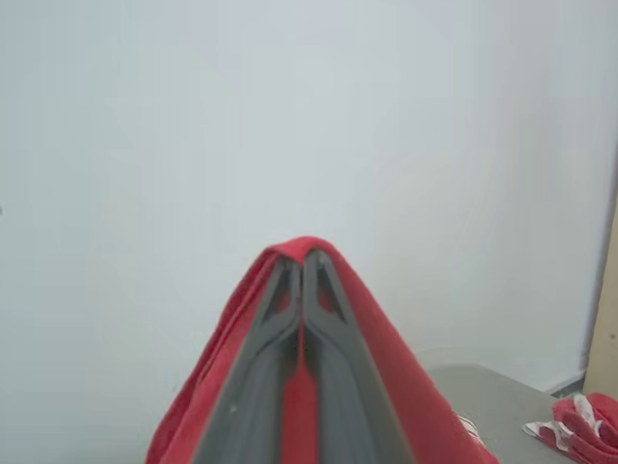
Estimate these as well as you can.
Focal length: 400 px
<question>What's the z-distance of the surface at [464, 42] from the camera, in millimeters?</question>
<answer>792 millimeters</answer>
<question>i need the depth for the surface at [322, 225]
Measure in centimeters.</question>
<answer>66.4 centimeters</answer>
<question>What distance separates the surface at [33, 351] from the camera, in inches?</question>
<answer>18.0 inches</answer>
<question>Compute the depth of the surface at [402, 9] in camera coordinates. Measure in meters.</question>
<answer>0.706 meters</answer>
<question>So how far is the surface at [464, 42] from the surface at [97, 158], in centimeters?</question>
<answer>70.3 centimeters</answer>
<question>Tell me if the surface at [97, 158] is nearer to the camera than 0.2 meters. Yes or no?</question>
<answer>no</answer>
